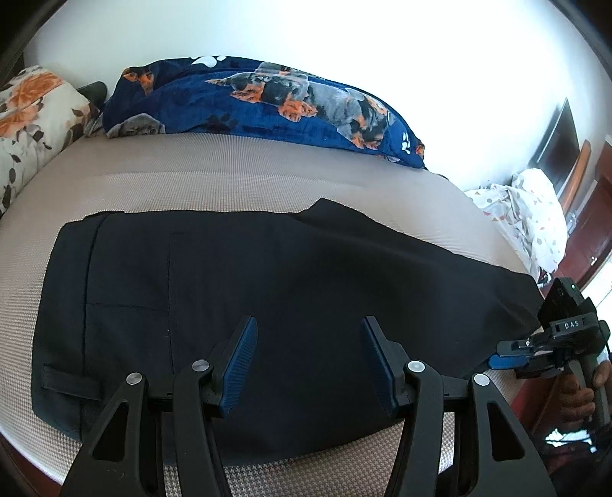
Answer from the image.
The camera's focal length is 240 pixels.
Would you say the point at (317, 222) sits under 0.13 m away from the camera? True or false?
false
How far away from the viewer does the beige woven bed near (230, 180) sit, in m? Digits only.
0.312
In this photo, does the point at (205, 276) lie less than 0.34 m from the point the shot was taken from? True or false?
true
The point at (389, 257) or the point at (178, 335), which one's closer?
point at (178, 335)
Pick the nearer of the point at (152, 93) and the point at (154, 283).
point at (154, 283)
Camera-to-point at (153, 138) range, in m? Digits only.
0.345
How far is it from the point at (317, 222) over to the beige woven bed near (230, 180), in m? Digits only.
0.148
